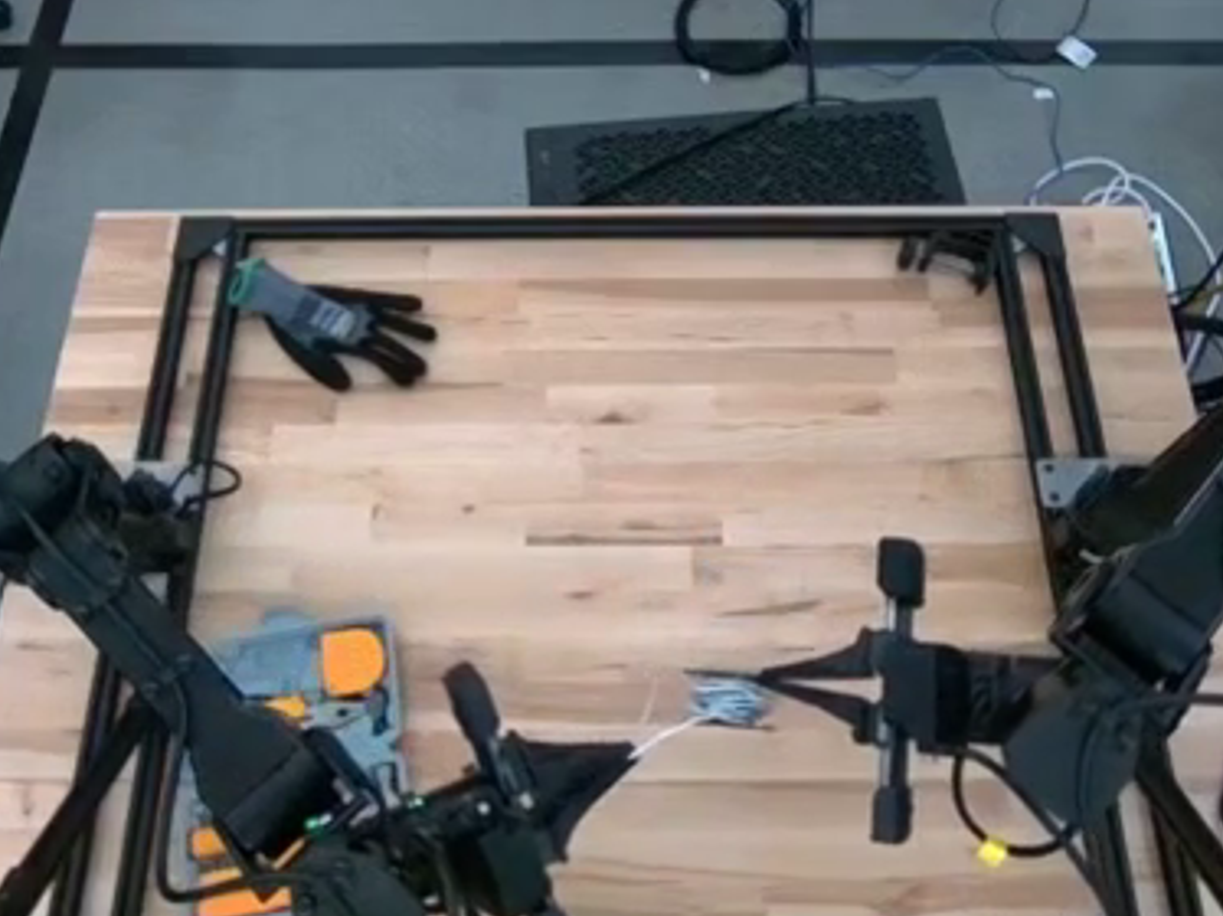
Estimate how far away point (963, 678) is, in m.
0.61
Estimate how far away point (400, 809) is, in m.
0.62
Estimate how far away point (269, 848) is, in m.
0.59
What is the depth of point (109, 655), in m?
0.60
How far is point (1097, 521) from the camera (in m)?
0.90
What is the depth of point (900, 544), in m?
0.66
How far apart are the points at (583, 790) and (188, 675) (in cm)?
24.8
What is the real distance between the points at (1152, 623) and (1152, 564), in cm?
3.4
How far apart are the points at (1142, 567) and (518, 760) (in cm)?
38.6
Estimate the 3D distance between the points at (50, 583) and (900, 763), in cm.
51.9
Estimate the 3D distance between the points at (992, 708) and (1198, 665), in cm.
11.6
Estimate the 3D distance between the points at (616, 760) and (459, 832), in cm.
12.8
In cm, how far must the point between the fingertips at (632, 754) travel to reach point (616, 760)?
1.6
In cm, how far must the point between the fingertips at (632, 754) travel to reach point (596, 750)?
2.4
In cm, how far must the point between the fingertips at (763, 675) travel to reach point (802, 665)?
3.0
